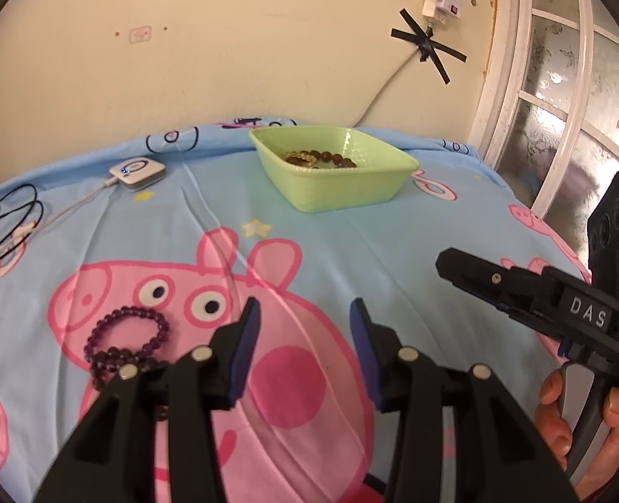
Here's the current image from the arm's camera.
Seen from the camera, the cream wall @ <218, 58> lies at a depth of 27.9 centimeters.
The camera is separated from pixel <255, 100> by 34.6 centimeters.
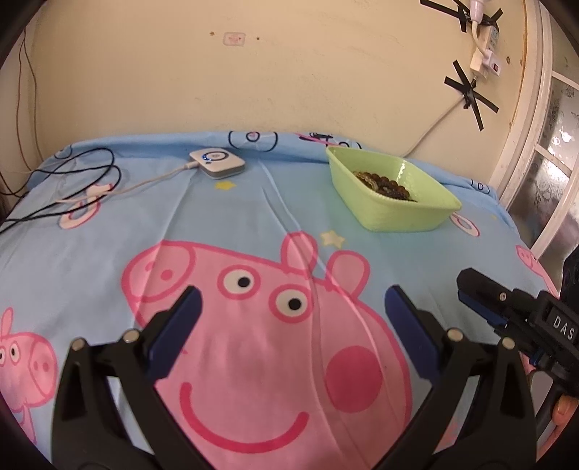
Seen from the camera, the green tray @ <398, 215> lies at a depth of 22.9 centimeters.
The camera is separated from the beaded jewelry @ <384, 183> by 34.5 centimeters.
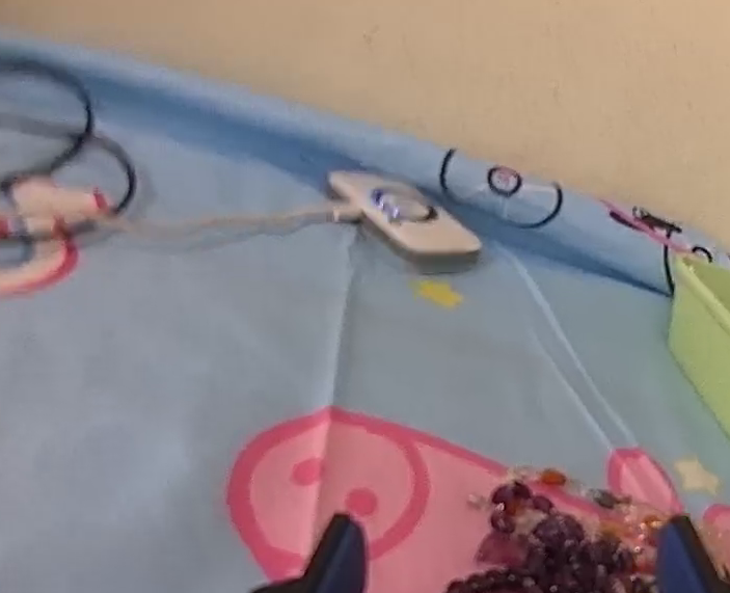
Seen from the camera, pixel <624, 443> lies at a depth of 26.0 centimeters.
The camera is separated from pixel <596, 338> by 33.8 centimeters.
